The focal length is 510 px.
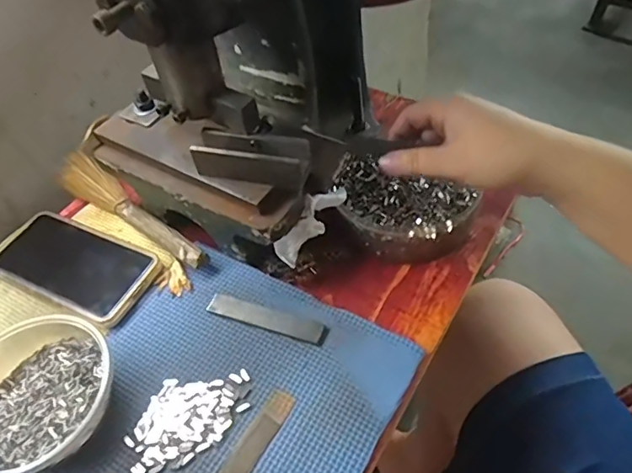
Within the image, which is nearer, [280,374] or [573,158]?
[573,158]

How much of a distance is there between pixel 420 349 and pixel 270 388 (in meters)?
0.12

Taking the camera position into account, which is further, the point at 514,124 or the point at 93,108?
the point at 93,108

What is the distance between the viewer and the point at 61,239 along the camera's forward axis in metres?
0.48

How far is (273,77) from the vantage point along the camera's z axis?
471 mm

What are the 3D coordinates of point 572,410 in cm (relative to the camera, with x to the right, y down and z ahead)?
(23.8, 16.1, 46.9)

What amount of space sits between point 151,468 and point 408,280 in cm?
24.5

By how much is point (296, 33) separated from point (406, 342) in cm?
27.3

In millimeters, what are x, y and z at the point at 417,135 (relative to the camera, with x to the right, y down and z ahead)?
(80, -80, 399)

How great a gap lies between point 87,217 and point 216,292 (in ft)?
0.62

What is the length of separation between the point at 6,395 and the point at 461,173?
0.37 metres

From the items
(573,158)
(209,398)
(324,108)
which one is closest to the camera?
(573,158)

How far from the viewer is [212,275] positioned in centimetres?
44.7

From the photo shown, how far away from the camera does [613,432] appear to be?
46.3 centimetres

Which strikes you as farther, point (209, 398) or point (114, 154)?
point (114, 154)

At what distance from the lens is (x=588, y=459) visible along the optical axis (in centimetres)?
43.9

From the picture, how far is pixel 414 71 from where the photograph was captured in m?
0.94

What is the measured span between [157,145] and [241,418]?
0.809 feet

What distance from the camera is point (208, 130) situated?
414 millimetres

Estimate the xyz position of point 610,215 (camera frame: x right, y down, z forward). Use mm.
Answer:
(192, -14, 330)

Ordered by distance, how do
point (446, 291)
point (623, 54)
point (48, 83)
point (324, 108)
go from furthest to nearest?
1. point (623, 54)
2. point (48, 83)
3. point (324, 108)
4. point (446, 291)

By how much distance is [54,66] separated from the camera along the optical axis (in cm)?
63.5

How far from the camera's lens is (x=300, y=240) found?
0.43 metres
